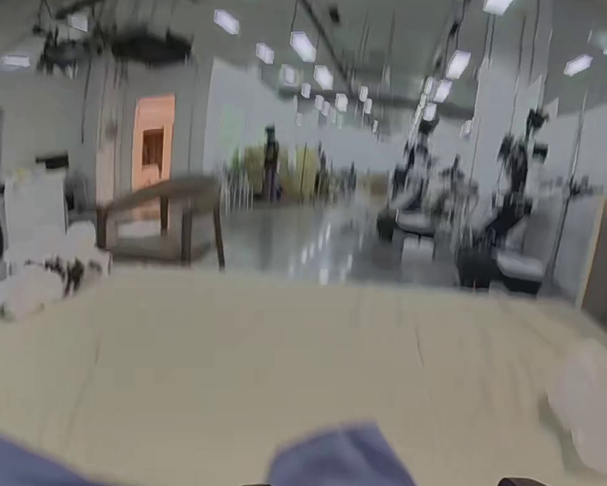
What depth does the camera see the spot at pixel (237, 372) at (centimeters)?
about 56.7 cm

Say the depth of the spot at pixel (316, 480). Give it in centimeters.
about 33.9 cm

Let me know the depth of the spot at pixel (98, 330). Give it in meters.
about 0.714 m

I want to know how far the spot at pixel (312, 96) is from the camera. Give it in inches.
about 295.7 in

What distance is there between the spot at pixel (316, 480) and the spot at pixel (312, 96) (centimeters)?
about 796.4 cm

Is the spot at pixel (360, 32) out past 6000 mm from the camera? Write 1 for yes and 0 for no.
1

